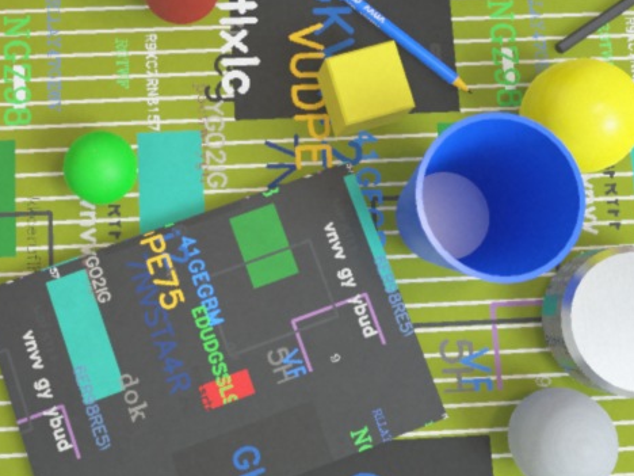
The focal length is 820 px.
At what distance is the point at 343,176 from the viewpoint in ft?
1.622

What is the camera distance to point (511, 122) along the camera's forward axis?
1.385 ft

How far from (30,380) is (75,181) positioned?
117mm

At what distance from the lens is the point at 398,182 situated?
0.509 meters

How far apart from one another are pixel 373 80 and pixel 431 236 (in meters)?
0.111

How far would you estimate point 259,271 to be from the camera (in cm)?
48.3

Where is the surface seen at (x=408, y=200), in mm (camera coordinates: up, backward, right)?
(20, -442, 48)

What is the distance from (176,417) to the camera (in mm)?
471

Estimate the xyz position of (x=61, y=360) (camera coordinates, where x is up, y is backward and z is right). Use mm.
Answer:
(-70, -464, -146)

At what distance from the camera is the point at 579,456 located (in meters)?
0.453

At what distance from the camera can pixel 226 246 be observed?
0.482m

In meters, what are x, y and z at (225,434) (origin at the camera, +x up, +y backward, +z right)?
(-0.112, -0.474, -0.052)

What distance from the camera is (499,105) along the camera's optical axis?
522mm

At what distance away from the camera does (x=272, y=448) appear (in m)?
0.477
